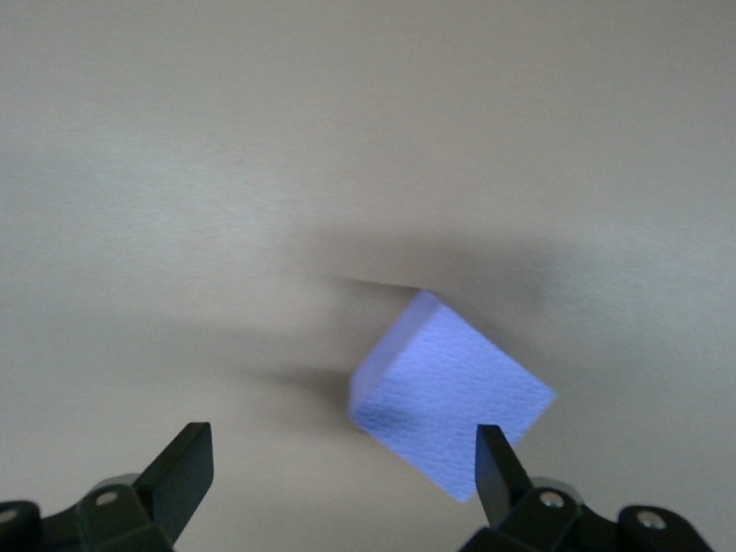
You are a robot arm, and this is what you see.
Estimate the distance between the fingertips and the purple block. Use cm. Return JSON. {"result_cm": 4.3}
